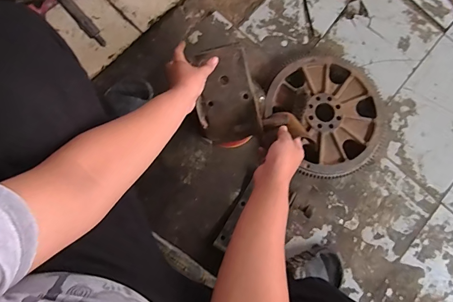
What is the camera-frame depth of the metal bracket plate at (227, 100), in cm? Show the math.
Edge pixels: (227, 44), (227, 146)
Physical size across the line of sight ≈ 21.6 cm
Apparent size = 146 − 44 = 102 px
Focal length ≈ 350 px
Distance from the camera = focal length × physical size ÷ apparent size = 350 × 21.6 ÷ 102 = 74.1 cm
